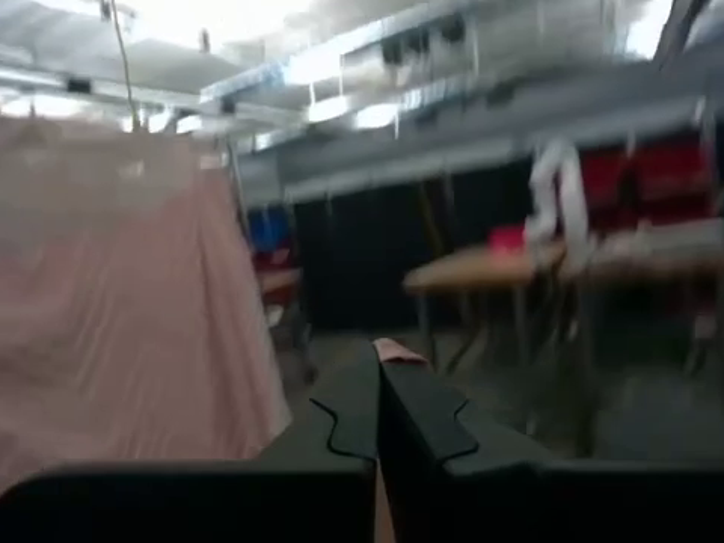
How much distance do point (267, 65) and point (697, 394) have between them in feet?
13.184

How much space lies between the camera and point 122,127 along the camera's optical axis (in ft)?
3.938

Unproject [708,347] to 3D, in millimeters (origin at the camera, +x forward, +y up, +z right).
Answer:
(3021, -460, 2079)

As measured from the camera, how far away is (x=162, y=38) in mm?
3700

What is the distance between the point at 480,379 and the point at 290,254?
9.202 ft

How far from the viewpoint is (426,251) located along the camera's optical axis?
4.847m

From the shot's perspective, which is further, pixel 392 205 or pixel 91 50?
pixel 392 205

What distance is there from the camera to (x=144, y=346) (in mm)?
1161

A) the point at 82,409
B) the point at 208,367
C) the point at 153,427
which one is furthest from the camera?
the point at 208,367

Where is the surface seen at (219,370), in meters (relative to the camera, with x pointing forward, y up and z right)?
(1.352, -0.278, -0.403)

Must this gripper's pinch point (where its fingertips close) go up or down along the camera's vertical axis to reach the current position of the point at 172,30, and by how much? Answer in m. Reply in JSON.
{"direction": "up", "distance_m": 1.851}

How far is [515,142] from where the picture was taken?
4357 millimetres

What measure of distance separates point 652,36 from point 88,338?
426.8 cm

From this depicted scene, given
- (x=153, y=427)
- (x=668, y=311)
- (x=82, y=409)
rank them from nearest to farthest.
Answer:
1. (x=82, y=409)
2. (x=153, y=427)
3. (x=668, y=311)

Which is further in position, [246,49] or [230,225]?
[246,49]

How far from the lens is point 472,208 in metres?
4.589

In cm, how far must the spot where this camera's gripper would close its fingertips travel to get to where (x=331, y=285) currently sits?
512.7

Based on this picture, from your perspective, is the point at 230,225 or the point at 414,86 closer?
the point at 230,225

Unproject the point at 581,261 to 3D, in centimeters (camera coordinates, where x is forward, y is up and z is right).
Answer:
(253.5, 4.9, 111.1)

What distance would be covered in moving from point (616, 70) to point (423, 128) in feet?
5.349

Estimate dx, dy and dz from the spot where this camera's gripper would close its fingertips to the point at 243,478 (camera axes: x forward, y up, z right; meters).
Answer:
(-0.075, 0.005, -0.013)

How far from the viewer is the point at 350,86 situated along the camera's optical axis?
459.1cm

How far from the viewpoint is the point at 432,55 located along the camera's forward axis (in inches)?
165.04

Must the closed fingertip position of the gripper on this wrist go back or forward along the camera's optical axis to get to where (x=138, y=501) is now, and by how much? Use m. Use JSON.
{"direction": "back", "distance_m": 0.075}

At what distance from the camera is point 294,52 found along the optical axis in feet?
13.462

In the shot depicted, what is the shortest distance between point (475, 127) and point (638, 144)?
130.7 cm

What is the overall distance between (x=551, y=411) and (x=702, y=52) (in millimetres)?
2963
